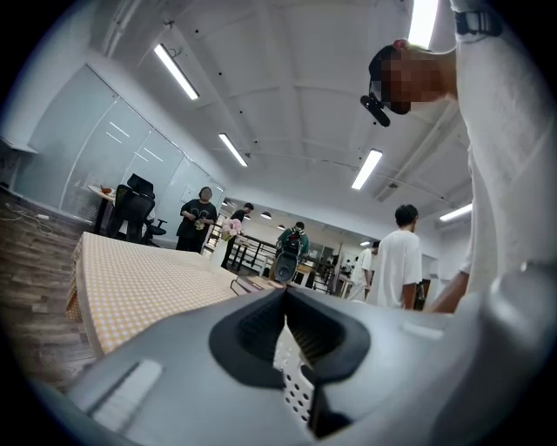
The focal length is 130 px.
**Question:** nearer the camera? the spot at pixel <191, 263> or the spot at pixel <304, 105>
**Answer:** the spot at pixel <191, 263>

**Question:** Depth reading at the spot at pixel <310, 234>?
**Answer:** 4.85m

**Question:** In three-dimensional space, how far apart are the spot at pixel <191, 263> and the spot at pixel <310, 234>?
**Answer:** 4.47m

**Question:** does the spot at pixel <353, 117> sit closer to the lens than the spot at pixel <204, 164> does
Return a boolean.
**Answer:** true

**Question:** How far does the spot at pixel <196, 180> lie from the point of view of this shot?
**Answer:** 3.28m

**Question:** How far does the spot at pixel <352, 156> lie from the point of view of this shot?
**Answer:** 2.77m

